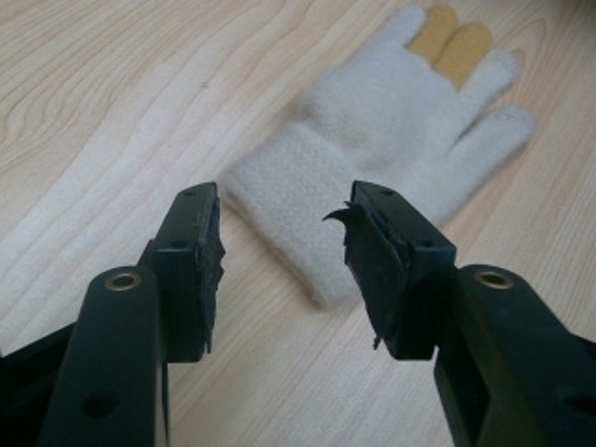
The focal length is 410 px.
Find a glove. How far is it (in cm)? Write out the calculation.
Position in the image: (390, 127)
Endpoints: (323, 77), (449, 217)
Apparent size = √((449 − 323)² + (217 − 77)²) = 188 px
Physical size ≈ 9.1 cm
Distance from the camera = focal length × physical size / apparent size = 410 × 9.1 / 188 = 19.8 cm
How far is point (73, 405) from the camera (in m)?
0.049
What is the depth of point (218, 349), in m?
0.158
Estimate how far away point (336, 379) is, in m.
0.160
